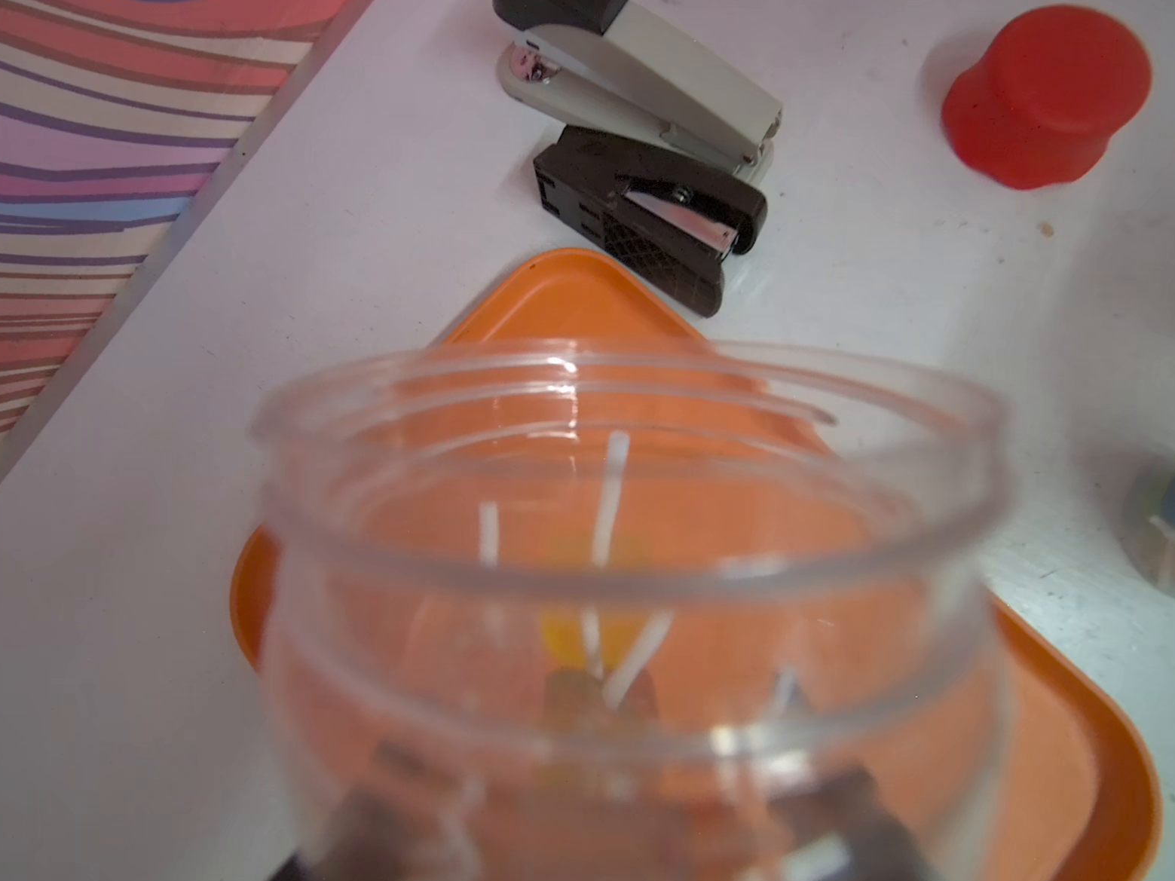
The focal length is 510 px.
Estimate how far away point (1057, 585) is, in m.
0.203
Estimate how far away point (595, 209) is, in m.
0.236
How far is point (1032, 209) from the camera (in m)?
0.241
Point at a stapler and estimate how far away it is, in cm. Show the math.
Position in the image: (599, 64)
Edge pixels: (517, 33), (780, 117)
Apparent size = sqrt((780 - 517)**2 + (117 - 33)**2) = 276 px
Physical size ~ 13.3 cm
Distance = focal length * physical size / apparent size = 510 * 13.3 / 276 = 24.6 cm
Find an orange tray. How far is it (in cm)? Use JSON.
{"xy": [1076, 833], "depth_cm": 18.3}
